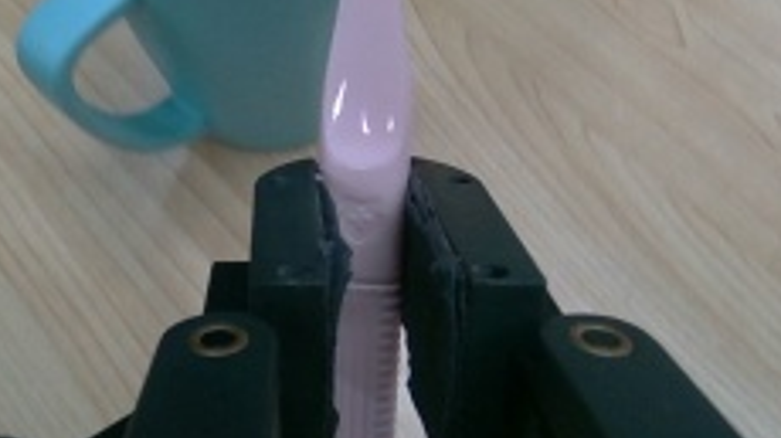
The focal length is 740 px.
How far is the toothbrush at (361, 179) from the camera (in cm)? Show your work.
Actual size ≈ 1.1 cm
Edges: (323, 179), (404, 180)
Size in pixels = √((404 − 323)² + (180 − 179)²) = 81 px
Depth = focal length × actual size ÷ size in pixels = 740 × 1.1 ÷ 81 = 10.0 cm
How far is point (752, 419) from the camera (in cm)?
20.5
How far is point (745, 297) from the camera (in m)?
0.219
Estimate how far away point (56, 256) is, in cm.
24.4
